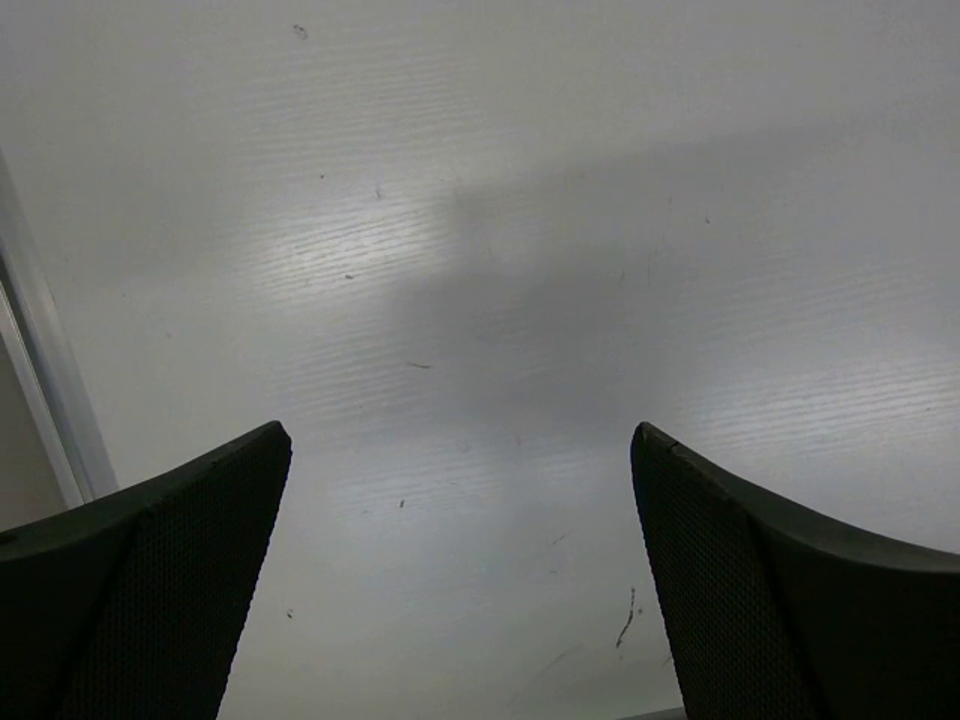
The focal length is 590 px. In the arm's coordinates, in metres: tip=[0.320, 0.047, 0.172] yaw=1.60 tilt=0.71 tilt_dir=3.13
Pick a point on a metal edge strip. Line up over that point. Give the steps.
Metal edge strip: at (38, 344)
Going straight down, the gripper lands at: (462, 344)
Gap right in the image ≈ -0.222 m
Gap up in the image ≈ 0.000 m
Image right, in the arm's axes = (cos(yaw), sin(yaw)) = (cos(1.60), sin(1.60)) = (-0.029, 1.000)
Image up, in the arm's axes = (-sin(yaw), cos(yaw)) = (-1.000, -0.029)
Move = gap right * image right + gap up * image up = -0.222 * (-0.029, 1.000) + 0.000 * (-1.000, -0.029) = (0.006, -0.222) m
Target = tip + move = (0.320, 0.047) + (0.006, -0.222) = (0.326, -0.175) m
Length of the move = sqrt(0.006^2 + (-0.222)^2) = 0.222 m
Lined up before the move (within 0.02 m)? 0.222 >= 0.02, so no
